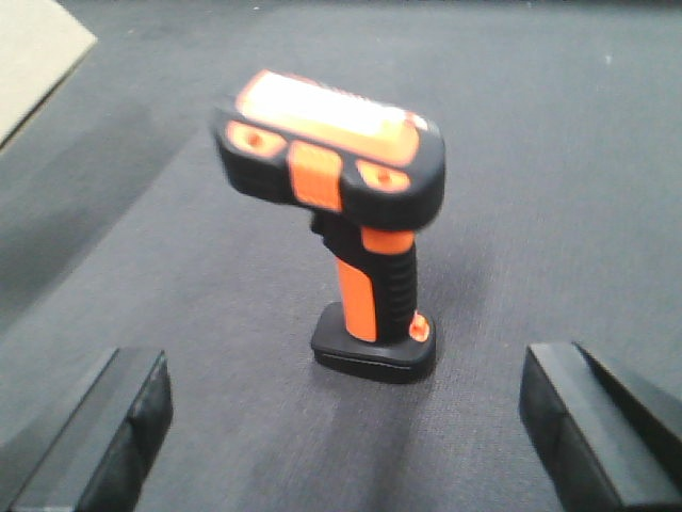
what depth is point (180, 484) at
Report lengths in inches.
Somewhere near 11.9 inches.

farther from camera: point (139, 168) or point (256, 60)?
Point (256, 60) sits farther back.

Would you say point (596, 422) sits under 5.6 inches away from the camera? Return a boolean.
True

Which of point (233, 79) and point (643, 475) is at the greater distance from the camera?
That would be point (233, 79).

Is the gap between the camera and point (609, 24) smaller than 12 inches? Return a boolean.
False

